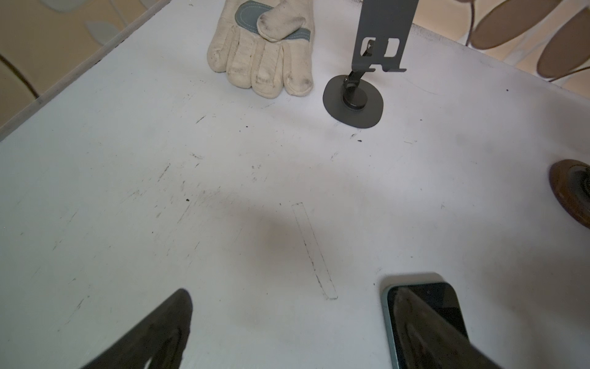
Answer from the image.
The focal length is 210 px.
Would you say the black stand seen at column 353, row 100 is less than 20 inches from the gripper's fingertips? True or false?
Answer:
True
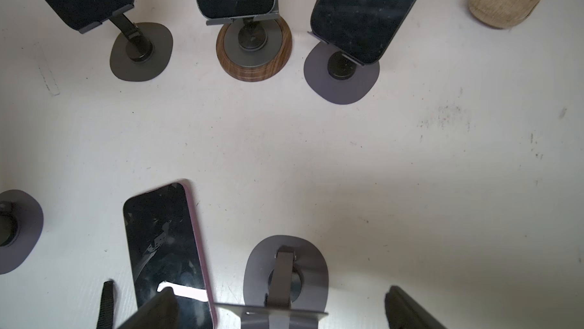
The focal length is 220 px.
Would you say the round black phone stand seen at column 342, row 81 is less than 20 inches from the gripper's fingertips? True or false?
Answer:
True
